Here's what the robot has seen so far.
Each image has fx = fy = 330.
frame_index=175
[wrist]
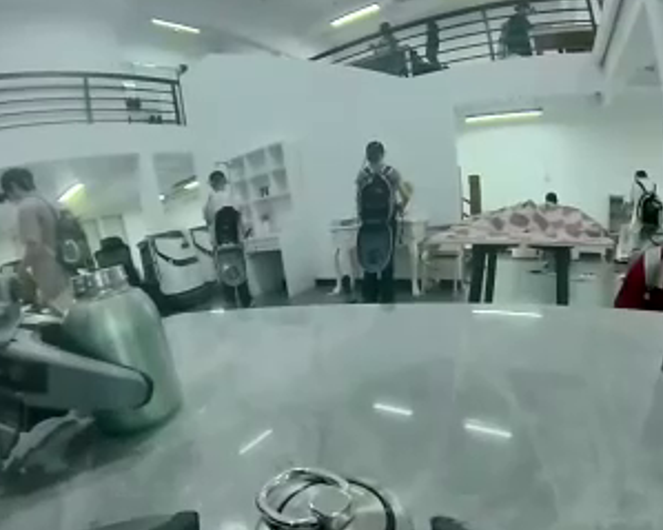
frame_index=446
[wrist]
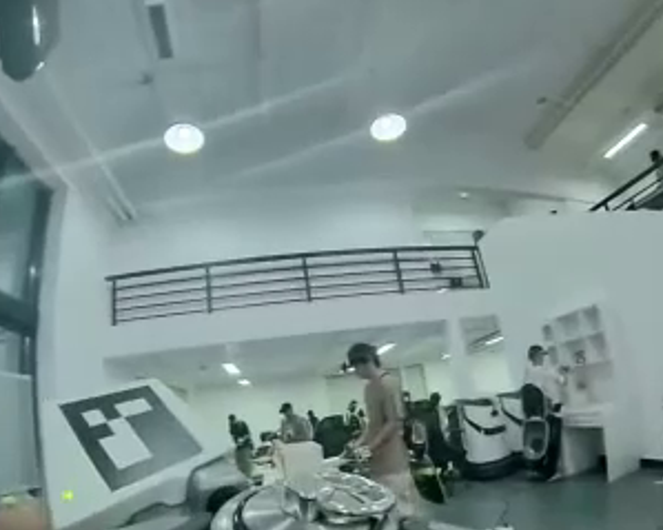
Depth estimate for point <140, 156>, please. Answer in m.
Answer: 4.85
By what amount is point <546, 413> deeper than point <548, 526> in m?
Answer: 1.66
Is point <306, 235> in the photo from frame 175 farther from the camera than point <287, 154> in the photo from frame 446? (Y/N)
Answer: N.
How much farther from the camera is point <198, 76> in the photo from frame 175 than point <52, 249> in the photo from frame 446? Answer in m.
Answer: 1.13
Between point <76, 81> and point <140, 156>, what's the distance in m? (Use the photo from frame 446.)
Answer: 1.51
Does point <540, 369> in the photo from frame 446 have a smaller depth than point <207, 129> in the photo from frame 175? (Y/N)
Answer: Y.
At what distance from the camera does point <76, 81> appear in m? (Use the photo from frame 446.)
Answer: 3.52
